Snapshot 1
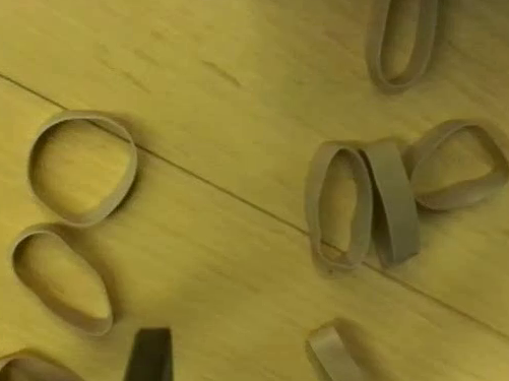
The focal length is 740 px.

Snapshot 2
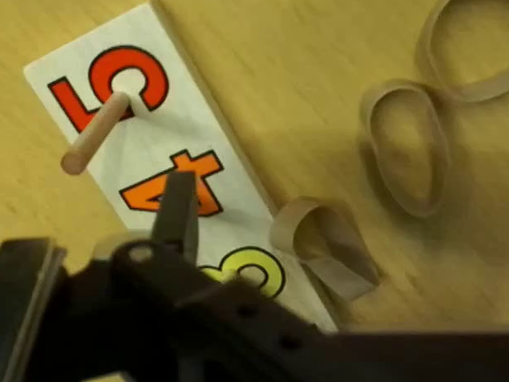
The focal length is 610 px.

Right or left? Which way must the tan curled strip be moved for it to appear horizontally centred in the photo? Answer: left
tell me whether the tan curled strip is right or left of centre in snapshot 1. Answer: left
